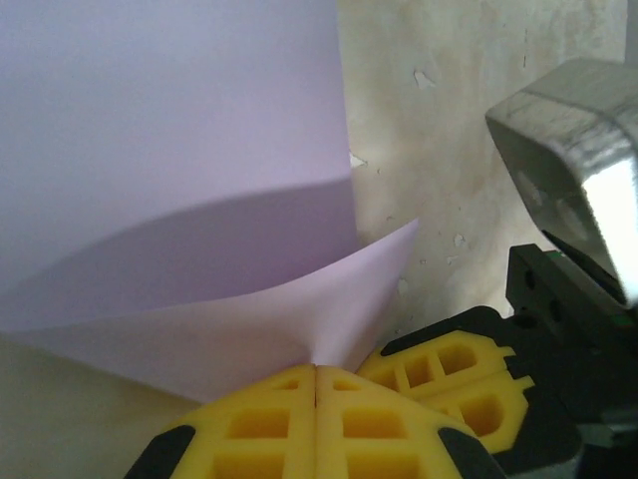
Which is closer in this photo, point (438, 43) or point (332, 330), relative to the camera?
point (332, 330)

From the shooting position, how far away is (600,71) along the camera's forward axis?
0.078 m

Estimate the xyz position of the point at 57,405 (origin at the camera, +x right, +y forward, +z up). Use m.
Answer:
(-0.047, 0.072, -0.030)

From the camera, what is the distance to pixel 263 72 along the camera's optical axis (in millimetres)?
98

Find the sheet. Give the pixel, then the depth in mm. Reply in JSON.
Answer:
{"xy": [169, 130], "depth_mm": 82}

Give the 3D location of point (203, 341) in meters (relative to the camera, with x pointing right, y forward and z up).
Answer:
(-0.023, 0.084, -0.021)

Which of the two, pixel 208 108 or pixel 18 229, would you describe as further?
pixel 208 108

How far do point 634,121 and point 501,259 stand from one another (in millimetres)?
172

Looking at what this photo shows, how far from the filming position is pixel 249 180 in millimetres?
98

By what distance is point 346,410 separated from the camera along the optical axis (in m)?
0.071

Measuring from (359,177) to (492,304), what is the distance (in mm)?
136

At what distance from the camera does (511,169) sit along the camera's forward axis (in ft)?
0.329

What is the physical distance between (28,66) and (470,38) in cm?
17.1

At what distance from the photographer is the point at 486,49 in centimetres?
18.6

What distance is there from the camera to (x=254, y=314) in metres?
0.089

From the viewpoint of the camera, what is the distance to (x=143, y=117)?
78 mm

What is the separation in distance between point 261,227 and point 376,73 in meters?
0.068
